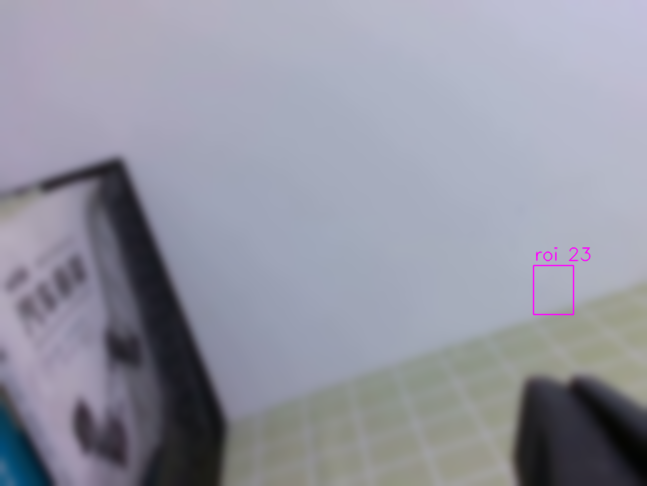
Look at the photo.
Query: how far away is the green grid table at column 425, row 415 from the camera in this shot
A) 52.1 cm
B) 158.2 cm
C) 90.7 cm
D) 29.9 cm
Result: A
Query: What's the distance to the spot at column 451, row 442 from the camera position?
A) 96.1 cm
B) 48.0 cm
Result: B
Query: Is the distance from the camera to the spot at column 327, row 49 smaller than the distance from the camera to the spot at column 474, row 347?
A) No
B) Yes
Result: B
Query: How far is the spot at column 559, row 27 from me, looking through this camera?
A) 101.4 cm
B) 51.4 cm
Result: B
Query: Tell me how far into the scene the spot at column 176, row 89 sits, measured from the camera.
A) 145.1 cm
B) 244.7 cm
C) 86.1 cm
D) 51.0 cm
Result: D
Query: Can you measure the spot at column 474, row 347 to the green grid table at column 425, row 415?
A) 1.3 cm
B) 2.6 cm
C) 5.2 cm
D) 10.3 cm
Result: D
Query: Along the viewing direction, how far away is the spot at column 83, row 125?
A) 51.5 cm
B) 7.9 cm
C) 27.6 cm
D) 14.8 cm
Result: A
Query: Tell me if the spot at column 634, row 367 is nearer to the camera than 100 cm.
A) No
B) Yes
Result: B
